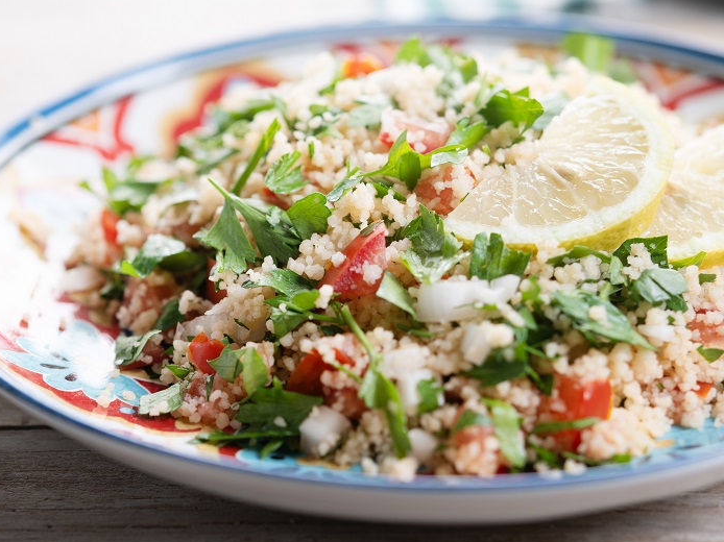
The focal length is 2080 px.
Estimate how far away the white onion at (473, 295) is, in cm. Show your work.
Edge pixels: (415, 306), (516, 290)
Actual size ≈ 2.3 cm
Apparent size = √((516 - 415)² + (306 - 290)²) = 102 px
Depth = focal length · actual size / apparent size = 2080 · 2.3 / 102 = 46.9 cm
